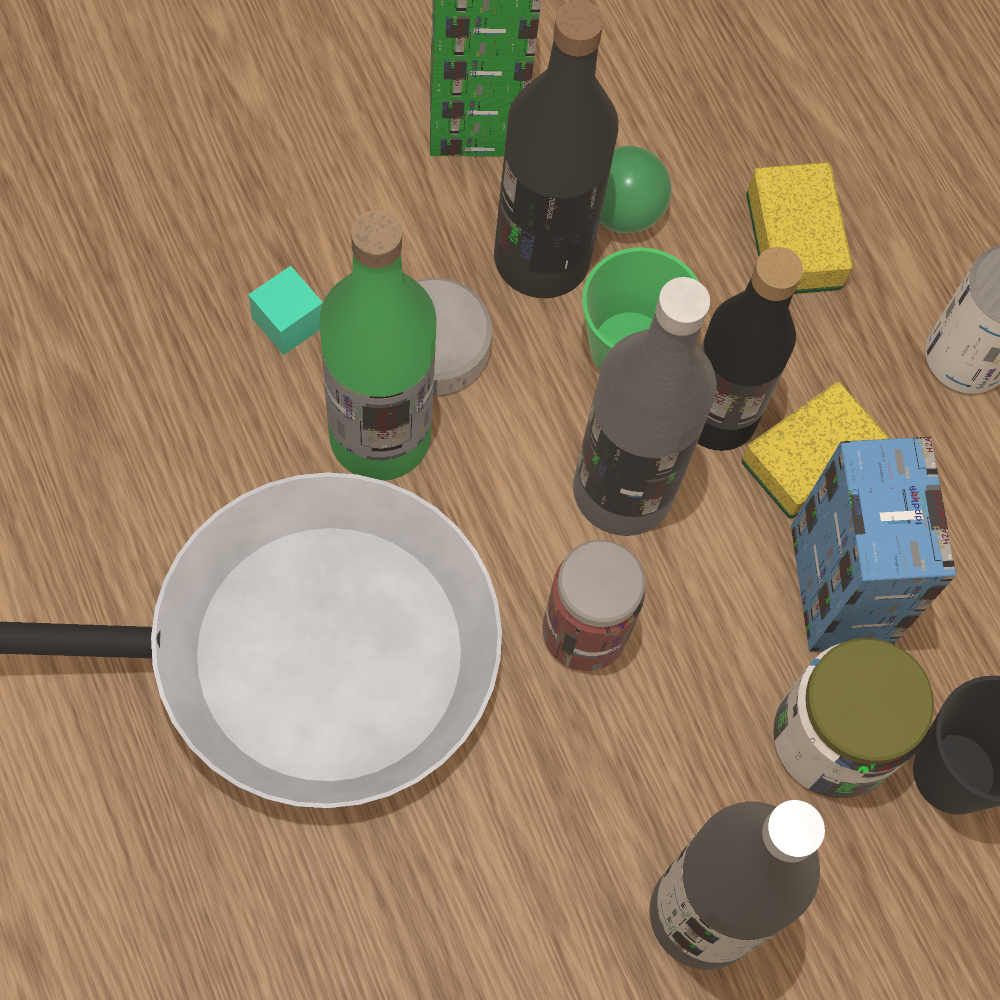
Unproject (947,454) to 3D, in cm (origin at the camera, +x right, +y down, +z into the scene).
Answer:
(33.8, -3.4, 136.5)

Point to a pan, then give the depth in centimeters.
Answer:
[314,640], 128.1 centimeters

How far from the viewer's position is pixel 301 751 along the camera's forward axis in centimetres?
125.2

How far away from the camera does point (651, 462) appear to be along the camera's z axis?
1.20 m

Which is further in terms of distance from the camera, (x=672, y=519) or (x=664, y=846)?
(x=672, y=519)

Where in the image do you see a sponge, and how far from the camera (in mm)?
(802,221), 1388 mm

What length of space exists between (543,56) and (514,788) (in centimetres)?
60.4

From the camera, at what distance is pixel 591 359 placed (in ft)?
4.52

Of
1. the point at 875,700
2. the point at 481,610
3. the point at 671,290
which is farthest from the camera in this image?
the point at 481,610

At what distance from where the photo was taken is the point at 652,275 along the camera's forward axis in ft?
4.42

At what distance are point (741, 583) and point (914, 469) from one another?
18.5 cm

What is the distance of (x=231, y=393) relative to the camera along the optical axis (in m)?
1.35

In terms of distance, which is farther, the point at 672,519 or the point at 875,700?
the point at 672,519

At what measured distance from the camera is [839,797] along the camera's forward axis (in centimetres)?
125.7

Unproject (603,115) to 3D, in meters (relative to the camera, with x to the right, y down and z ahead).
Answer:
(0.069, -0.257, 1.208)

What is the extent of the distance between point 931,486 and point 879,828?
25.1 centimetres

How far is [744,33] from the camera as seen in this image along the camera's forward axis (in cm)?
149.3

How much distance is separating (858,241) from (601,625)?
1.416ft

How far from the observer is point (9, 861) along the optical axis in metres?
1.22
